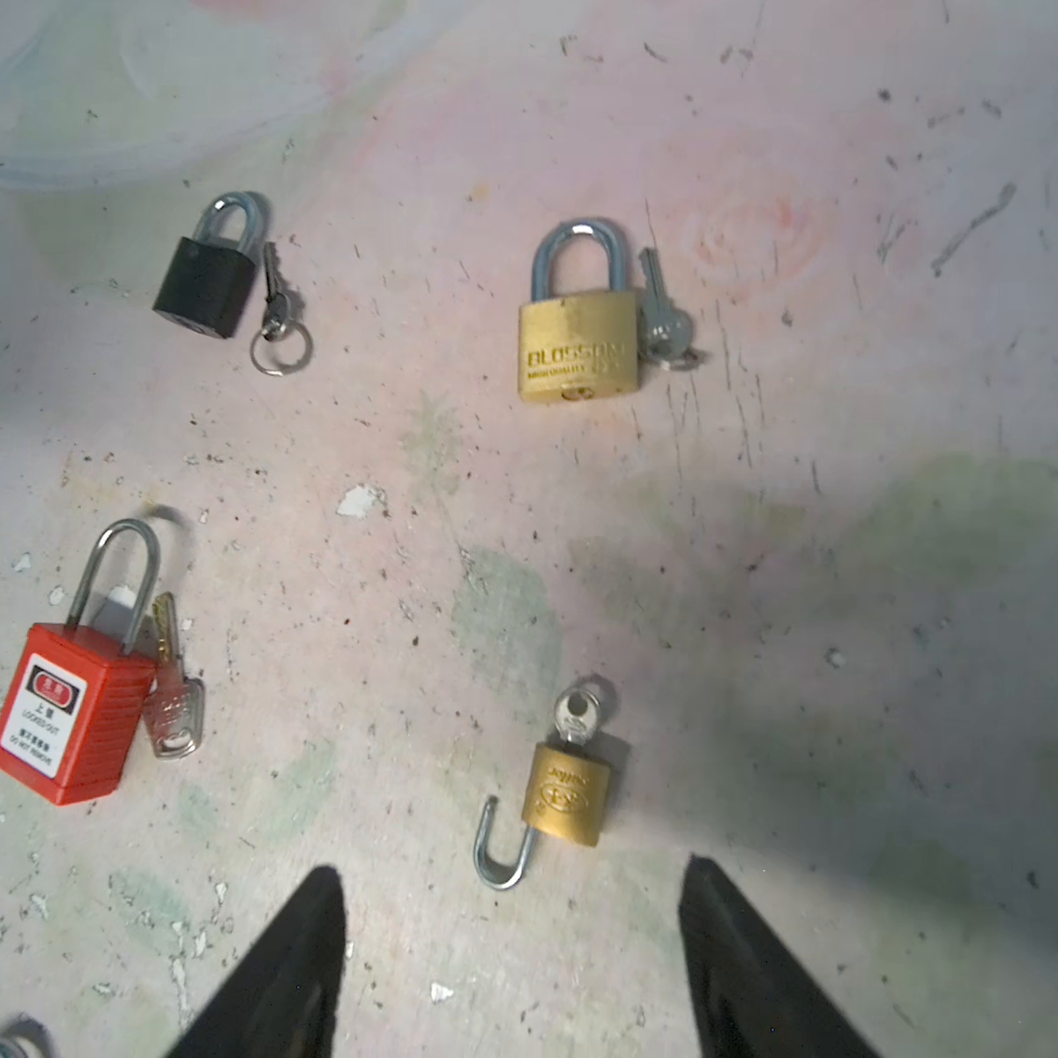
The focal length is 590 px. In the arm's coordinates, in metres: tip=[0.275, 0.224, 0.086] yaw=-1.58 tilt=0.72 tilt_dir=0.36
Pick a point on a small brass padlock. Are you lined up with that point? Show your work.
Small brass padlock: pixel (568, 792)
Where the gripper would land if it went straight down: (575, 812)
Offset right in the image ≈ -0.002 m
Offset up in the image ≈ 0.005 m
Image right, in the arm's axes = (cos(yaw), sin(yaw)) = (cos(-1.58), sin(-1.58)) = (-0.009, -1.000)
Image up, in the arm's axes = (-sin(yaw), cos(yaw)) = (1.000, -0.009)
Move = offset right × image right + offset up × image up = -0.002 × (-0.009, -1.000) + 0.005 × (1.000, -0.009) = (0.005, 0.002) m
New position = tip + move = (0.275, 0.224) + (0.005, 0.002) = (0.280, 0.226) m
Distance to move = √(0.005² + 0.002²) = 0.005 m
Lined up (within 0.02 m)? 0.005 < 0.02, so yes
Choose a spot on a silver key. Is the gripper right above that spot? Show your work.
Silver key: pixel (579, 712)
Where the gripper would land if it went straight down: (575, 812)
Offset right in the image ≈ 0.001 m
Offset up in the image ≈ 0.023 m
Image right, in the arm's axes = (cos(yaw), sin(yaw)) = (cos(-1.58), sin(-1.58)) = (-0.009, -1.000)
Image up, in the arm's axes = (-sin(yaw), cos(yaw)) = (1.000, -0.009)
Move = offset right × image right + offset up × image up = 0.001 × (-0.009, -1.000) + 0.023 × (1.000, -0.009) = (0.023, -0.001) m
New position = tip + move = (0.275, 0.224) + (0.023, -0.001) = (0.298, 0.223) m
Distance to move = √(0.023² + (-0.001)²) = 0.023 m
Lined up (within 0.02 m)? 0.023 ≥ 0.02, so no
